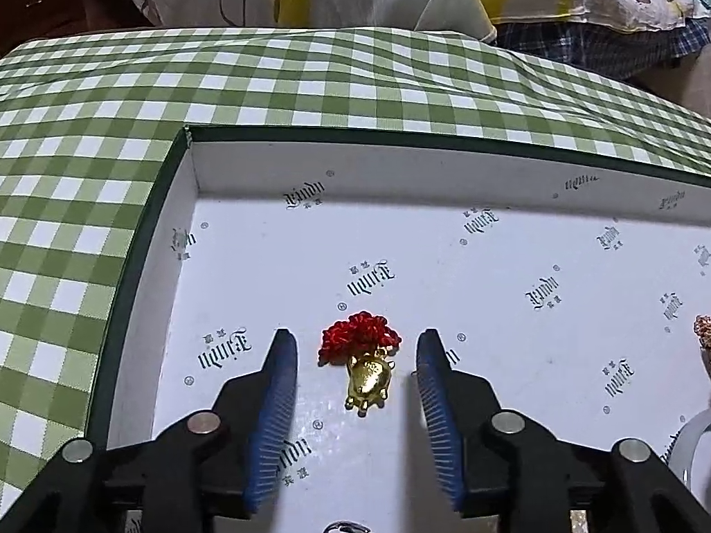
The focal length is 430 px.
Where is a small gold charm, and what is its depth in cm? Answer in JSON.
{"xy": [370, 369], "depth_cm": 13.1}
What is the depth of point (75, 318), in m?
0.133
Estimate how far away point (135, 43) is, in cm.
31.3
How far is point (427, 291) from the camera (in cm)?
15.8
